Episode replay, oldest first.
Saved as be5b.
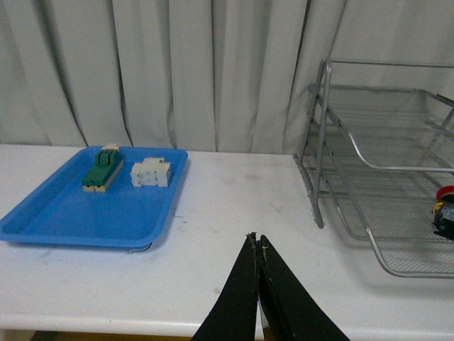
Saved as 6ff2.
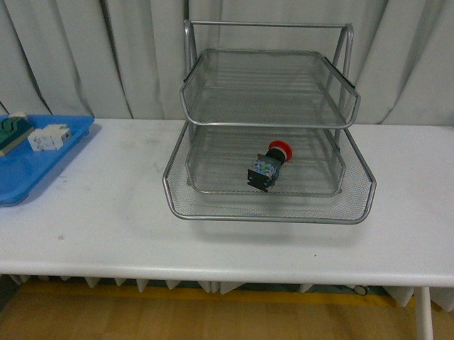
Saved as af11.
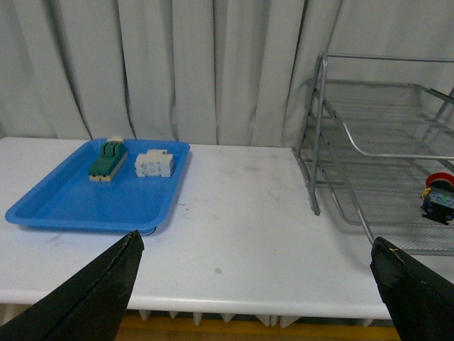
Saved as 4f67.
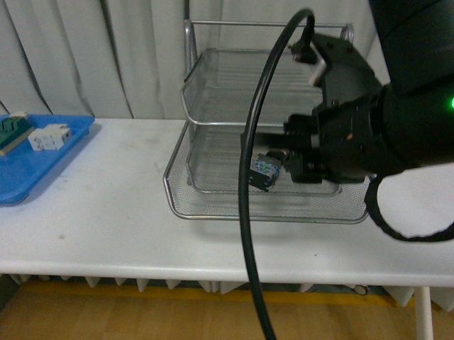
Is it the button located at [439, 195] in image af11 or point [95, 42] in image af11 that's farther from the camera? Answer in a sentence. Of the pair the button located at [439, 195] in image af11 and point [95, 42] in image af11, the one farther out is point [95, 42] in image af11.
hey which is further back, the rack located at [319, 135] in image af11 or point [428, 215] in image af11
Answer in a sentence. Of the rack located at [319, 135] in image af11 and point [428, 215] in image af11, the more remote from the camera is the rack located at [319, 135] in image af11.
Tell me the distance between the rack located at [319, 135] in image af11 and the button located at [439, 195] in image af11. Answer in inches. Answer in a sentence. The Euclidean distance from the rack located at [319, 135] in image af11 to the button located at [439, 195] in image af11 measures 8.8 inches.
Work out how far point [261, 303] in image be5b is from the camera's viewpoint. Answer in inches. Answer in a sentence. The distance between the lens and point [261, 303] in image be5b is 3.2 inches.
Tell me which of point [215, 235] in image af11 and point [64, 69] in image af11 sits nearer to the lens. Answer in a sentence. Comparing how far point [215, 235] in image af11 and point [64, 69] in image af11 are from the camera, the nearer is point [215, 235] in image af11.
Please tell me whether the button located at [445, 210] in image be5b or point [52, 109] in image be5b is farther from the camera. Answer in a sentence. Seen from the camera, of the button located at [445, 210] in image be5b and point [52, 109] in image be5b the further one is point [52, 109] in image be5b.
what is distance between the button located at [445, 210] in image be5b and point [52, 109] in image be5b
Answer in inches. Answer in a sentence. The actual distance between the button located at [445, 210] in image be5b and point [52, 109] in image be5b is close to 31.4 inches.
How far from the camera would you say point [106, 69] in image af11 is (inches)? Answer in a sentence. Point [106, 69] in image af11 appears at a camera distance of 25.9 inches.
